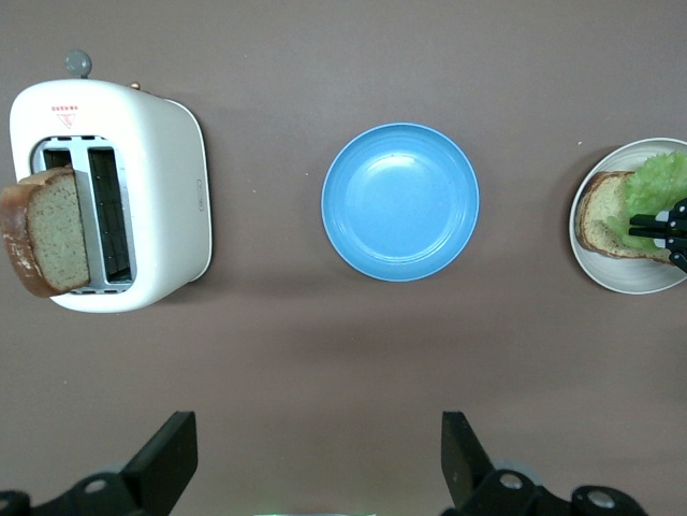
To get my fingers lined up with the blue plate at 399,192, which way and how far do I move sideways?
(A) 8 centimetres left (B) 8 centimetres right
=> (B)
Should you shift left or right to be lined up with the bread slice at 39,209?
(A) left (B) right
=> (A)
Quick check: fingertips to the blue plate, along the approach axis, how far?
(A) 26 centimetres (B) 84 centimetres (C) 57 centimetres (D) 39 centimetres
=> (D)
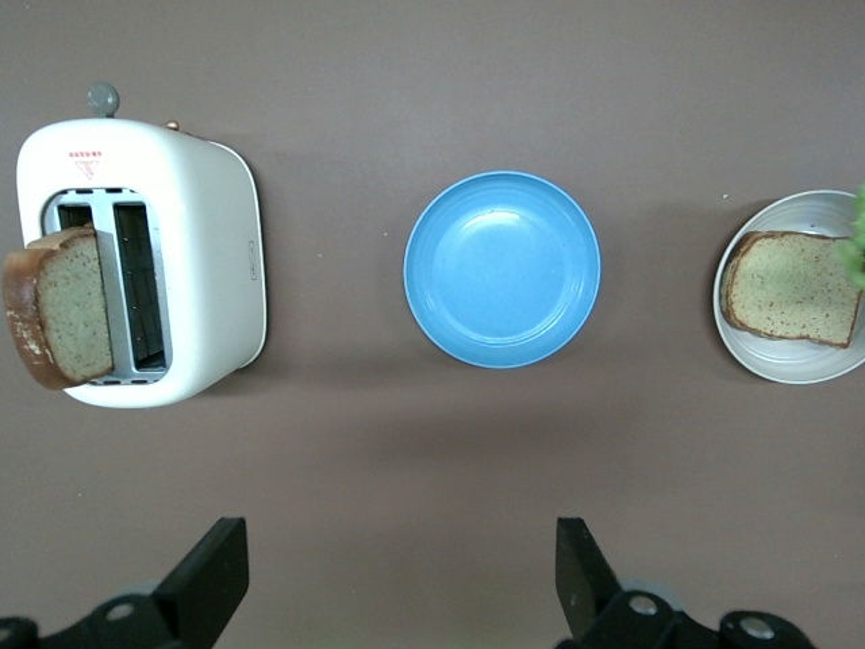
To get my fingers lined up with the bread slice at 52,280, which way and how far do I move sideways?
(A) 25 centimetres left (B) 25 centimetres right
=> (A)
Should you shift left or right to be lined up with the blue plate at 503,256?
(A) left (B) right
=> (B)
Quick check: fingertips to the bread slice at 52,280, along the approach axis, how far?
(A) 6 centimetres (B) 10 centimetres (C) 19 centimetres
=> (C)
